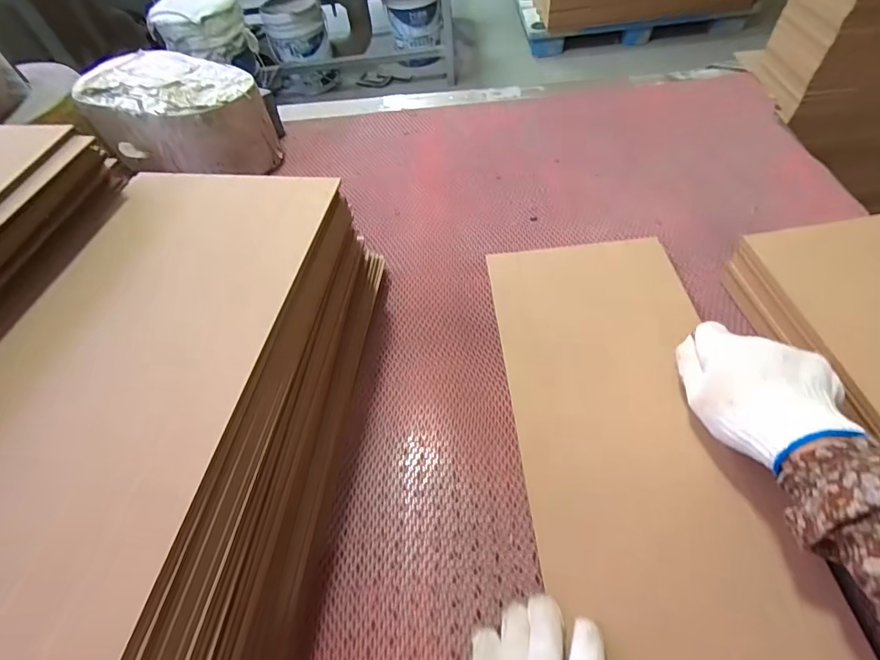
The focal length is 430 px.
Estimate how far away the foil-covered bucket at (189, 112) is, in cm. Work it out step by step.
Edge pixels: (77, 107), (268, 111)
True size ≈ 29.2 cm
Apparent size = sqrt((268 - 77)^2 + (111 - 107)^2) = 191 px
Distance from the camera = focal length * true size / apparent size = 430 * 29.2 / 191 = 65.7 cm
